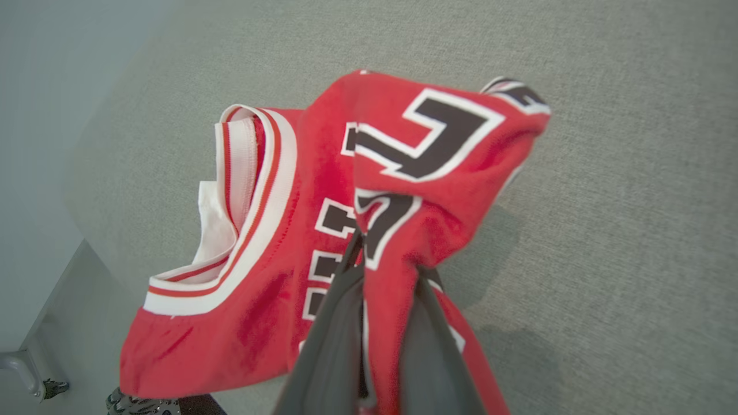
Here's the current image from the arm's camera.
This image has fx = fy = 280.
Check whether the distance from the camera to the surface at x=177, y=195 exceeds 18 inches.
no
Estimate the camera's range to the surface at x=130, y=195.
11.7 inches
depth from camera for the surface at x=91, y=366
23.6 inches
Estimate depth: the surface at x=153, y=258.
10.0 inches
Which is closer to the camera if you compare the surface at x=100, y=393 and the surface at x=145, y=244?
the surface at x=145, y=244
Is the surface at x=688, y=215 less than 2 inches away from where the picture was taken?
no
